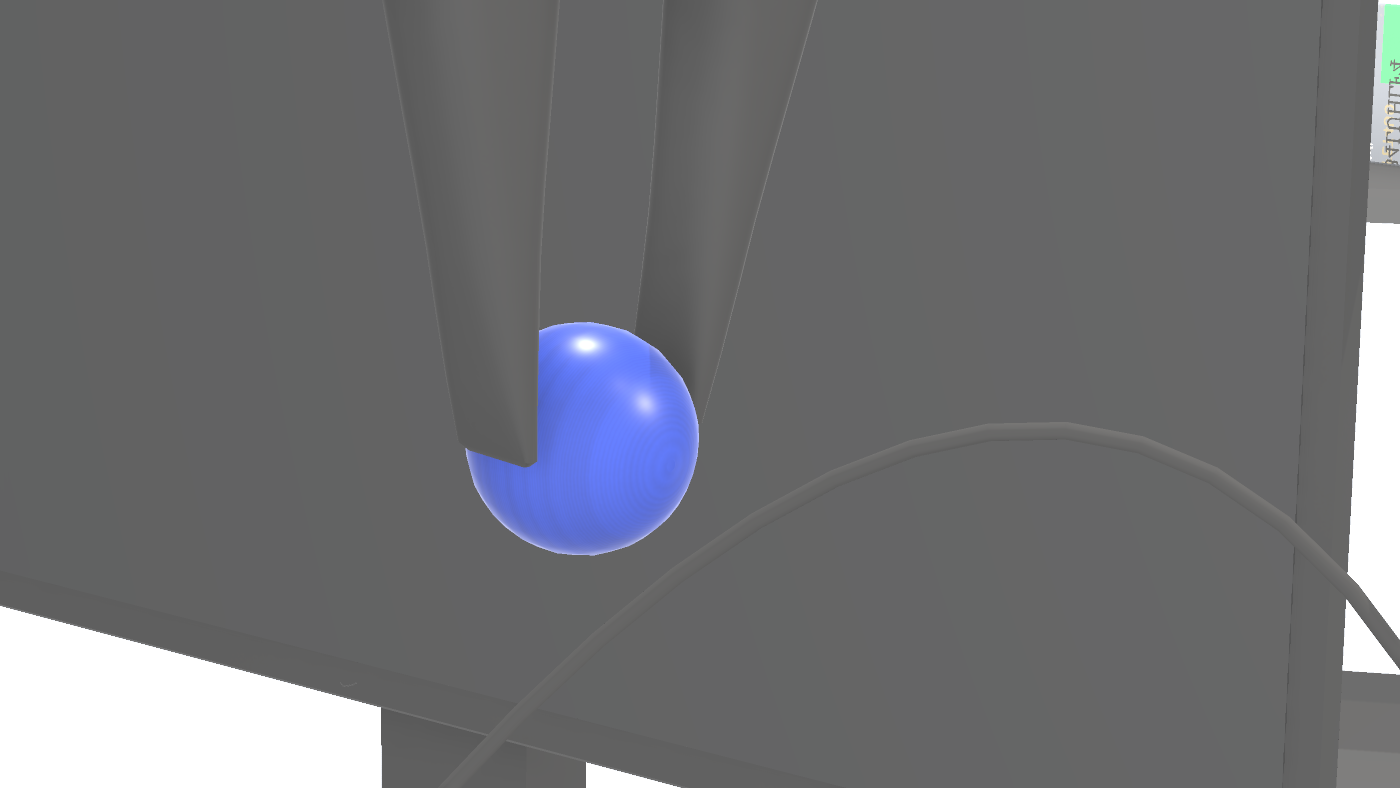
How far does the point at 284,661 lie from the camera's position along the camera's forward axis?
958mm

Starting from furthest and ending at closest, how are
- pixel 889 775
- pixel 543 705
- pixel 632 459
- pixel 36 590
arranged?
1. pixel 36 590
2. pixel 543 705
3. pixel 889 775
4. pixel 632 459

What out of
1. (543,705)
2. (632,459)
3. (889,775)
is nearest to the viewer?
(632,459)

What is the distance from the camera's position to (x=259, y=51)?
3.043 feet

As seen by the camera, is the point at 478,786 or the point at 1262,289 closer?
the point at 1262,289

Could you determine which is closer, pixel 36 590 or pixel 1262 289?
pixel 1262 289

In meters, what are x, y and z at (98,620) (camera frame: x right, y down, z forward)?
(-0.180, 0.068, 1.007)

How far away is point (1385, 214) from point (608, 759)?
64.9 cm

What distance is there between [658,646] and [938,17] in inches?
7.33

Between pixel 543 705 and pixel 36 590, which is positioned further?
pixel 36 590

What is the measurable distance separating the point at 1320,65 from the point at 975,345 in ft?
0.370

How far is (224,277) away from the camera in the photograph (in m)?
0.950

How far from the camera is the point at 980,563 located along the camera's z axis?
0.798 metres

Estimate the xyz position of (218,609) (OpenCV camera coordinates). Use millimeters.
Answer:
(-139, 62, 971)

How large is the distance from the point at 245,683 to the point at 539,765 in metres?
2.057

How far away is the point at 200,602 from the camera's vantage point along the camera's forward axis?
3.202ft

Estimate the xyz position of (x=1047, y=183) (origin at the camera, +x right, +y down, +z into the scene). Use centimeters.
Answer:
(8.0, -4.8, 77.0)

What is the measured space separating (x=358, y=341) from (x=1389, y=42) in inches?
28.04

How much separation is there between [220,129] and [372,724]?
211.7 cm

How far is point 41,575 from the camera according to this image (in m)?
1.020

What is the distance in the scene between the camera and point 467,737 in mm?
929

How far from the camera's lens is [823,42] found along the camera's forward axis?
805 mm

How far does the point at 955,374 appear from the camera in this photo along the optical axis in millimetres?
795
